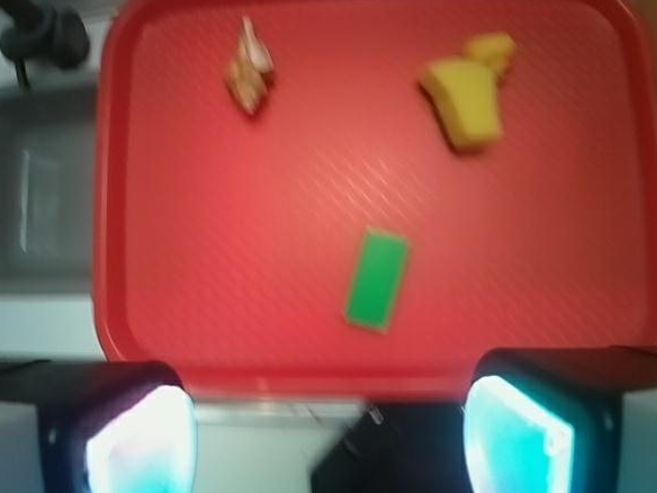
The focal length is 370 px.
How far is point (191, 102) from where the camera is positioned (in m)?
0.261

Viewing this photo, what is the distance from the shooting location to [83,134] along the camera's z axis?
0.897ft

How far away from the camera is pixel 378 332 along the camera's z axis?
0.246 m

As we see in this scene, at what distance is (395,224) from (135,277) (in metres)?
0.185

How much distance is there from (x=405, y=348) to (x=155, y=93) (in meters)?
0.252

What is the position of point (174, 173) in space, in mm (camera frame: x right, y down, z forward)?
(-108, -51, 258)

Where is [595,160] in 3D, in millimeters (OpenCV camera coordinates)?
(189, -61, 255)

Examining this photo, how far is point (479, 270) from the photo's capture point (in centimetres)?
25.0

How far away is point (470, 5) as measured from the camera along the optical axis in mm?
263

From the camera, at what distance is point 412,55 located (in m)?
0.261

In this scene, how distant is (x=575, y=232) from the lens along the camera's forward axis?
251mm

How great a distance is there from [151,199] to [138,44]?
0.119 m

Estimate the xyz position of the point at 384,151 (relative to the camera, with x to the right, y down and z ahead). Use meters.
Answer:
(0.038, -0.065, 0.257)

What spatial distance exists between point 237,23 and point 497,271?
255 mm

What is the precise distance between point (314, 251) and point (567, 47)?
0.237 m

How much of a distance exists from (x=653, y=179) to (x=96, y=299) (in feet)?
1.300

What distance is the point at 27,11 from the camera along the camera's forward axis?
0.770 ft

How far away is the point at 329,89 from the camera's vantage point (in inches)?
10.25
